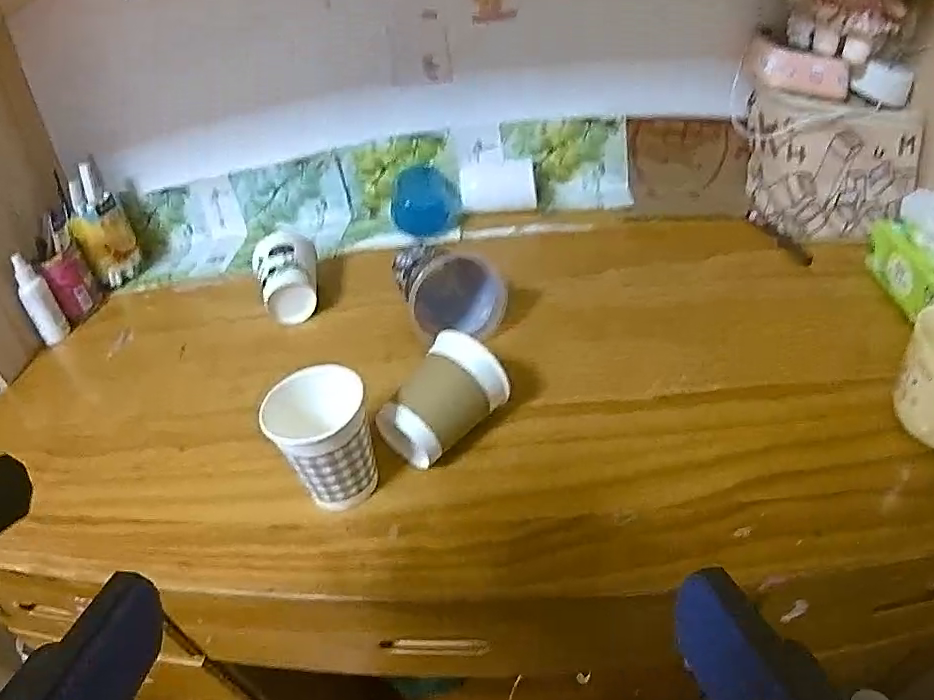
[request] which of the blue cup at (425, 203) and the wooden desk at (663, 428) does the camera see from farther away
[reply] The blue cup.
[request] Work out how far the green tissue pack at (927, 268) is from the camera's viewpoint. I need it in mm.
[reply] 410 mm.
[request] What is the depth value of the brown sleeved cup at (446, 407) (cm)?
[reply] 42.3 cm.
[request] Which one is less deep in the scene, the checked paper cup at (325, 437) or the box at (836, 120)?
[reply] The checked paper cup.
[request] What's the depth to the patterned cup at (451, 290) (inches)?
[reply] 21.2 in.
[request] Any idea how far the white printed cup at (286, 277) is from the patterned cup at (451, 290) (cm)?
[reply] 17.1 cm.
